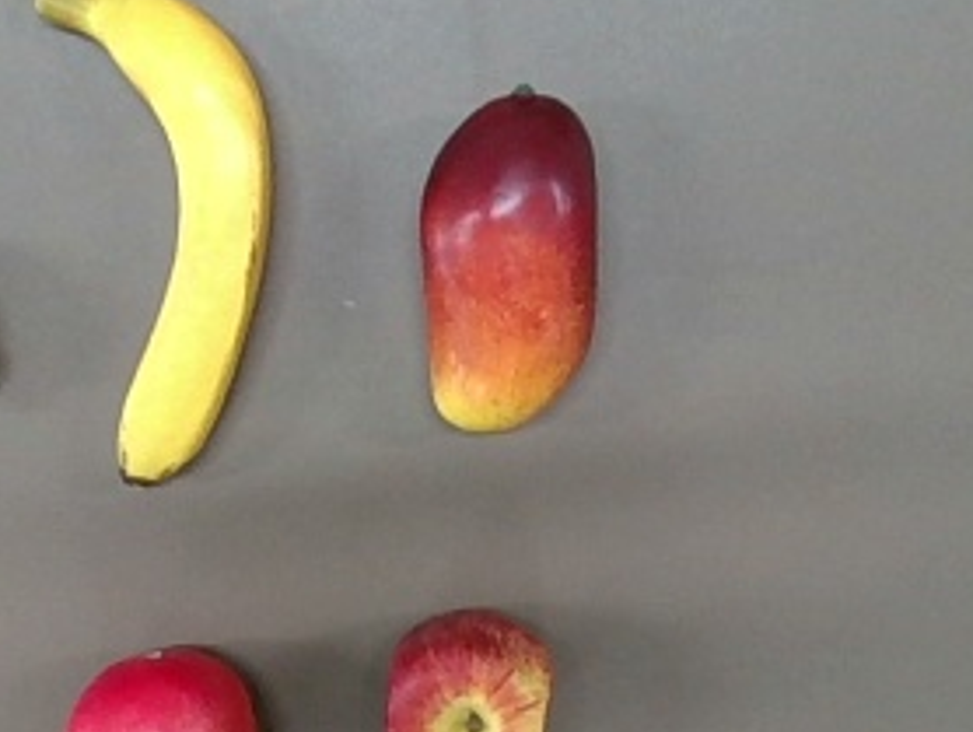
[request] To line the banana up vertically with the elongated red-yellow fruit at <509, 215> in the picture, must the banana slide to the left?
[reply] no
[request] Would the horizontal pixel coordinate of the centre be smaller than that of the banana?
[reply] no
